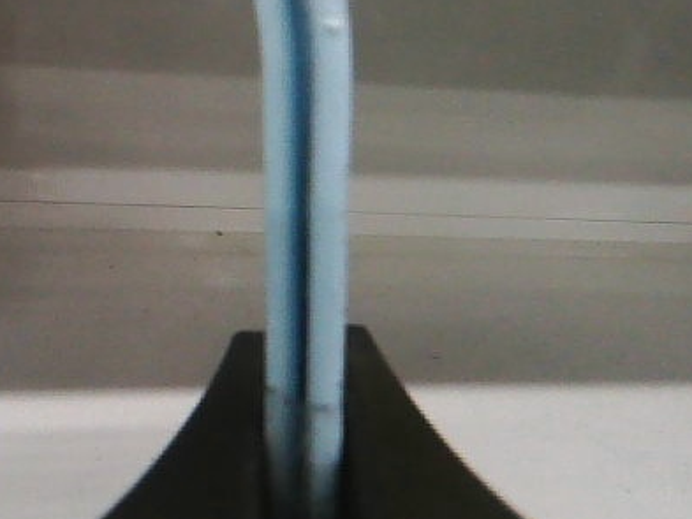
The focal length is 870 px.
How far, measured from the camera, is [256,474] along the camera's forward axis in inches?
3.40

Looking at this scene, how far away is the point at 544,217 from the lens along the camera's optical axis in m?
0.736

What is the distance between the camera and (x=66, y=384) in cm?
46.8

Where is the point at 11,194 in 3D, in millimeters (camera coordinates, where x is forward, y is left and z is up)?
(647, 255, 49)

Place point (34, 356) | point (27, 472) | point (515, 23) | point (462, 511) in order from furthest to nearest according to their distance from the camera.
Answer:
point (515, 23) → point (34, 356) → point (27, 472) → point (462, 511)

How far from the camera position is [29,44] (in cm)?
59.7

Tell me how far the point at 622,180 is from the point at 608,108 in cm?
6.9

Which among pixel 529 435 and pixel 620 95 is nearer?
pixel 529 435

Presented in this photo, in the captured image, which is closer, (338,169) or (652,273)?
(338,169)

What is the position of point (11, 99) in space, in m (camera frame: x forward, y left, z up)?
(0.615, 0.246, 0.117)

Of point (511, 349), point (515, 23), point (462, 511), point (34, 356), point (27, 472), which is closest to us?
point (462, 511)

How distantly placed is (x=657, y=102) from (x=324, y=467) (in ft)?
2.216

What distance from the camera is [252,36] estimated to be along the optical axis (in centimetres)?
62.0

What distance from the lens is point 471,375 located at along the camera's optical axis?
1.755 ft

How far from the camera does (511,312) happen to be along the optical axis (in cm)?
60.8

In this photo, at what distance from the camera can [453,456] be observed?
9.2 cm

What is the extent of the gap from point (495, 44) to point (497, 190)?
125 mm

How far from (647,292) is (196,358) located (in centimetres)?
34.7

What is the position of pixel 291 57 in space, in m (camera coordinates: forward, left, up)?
(0.087, 0.006, 0.021)

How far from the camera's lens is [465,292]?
0.620 m

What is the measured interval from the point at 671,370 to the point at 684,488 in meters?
0.114

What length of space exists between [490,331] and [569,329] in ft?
0.189

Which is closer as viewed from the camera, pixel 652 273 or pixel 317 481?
pixel 317 481
